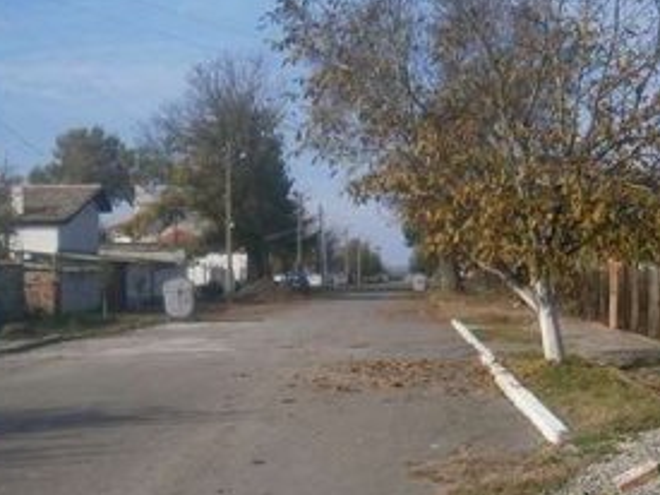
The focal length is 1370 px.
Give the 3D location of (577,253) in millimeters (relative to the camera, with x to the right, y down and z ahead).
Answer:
(3848, 99, 21491)

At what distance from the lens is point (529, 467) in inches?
465

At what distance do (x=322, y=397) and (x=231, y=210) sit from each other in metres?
60.3

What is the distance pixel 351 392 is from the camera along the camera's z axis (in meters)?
19.4

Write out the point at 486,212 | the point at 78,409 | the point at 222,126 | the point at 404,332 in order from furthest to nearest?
the point at 222,126, the point at 404,332, the point at 486,212, the point at 78,409

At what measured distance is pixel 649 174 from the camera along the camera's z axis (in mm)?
21169

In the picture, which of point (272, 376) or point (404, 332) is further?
point (404, 332)

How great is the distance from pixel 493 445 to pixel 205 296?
198 feet

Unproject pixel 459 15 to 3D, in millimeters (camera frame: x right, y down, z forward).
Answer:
(2036, -3632, 21908)

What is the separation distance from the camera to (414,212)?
22.4 meters

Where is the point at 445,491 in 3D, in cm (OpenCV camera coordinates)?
(93, 197, 1103)

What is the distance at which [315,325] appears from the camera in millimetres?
42772

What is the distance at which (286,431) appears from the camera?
15.0 m

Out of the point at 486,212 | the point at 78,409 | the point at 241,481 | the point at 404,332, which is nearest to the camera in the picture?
the point at 241,481

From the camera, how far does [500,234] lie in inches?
836

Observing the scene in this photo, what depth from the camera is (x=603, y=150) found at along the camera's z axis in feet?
69.5

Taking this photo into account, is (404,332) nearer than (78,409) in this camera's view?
No

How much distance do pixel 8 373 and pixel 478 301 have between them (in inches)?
1488

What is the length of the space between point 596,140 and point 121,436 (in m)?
9.80

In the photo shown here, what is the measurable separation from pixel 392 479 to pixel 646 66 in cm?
1118

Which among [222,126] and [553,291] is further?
[222,126]

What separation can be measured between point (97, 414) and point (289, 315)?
3651cm

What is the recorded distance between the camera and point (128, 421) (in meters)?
15.9
